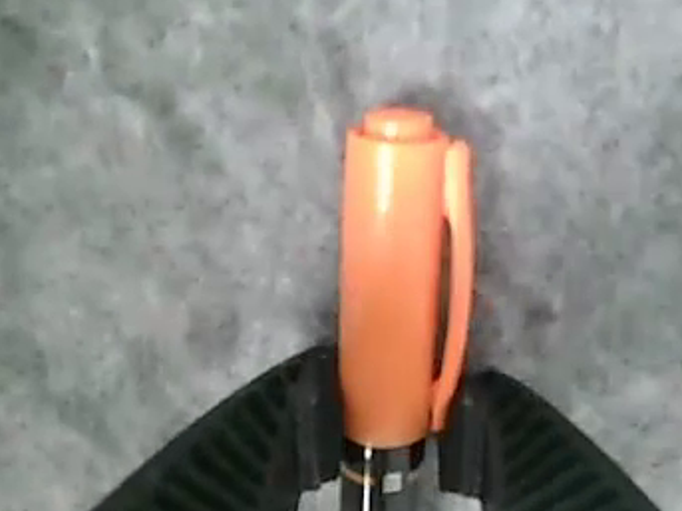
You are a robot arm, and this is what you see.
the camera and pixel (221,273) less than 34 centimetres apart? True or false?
true

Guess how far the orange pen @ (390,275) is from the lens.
12.5 centimetres

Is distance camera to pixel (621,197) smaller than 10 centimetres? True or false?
false

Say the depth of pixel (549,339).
14.1 centimetres

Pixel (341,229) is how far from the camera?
14.0 centimetres

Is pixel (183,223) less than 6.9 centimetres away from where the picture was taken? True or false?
false

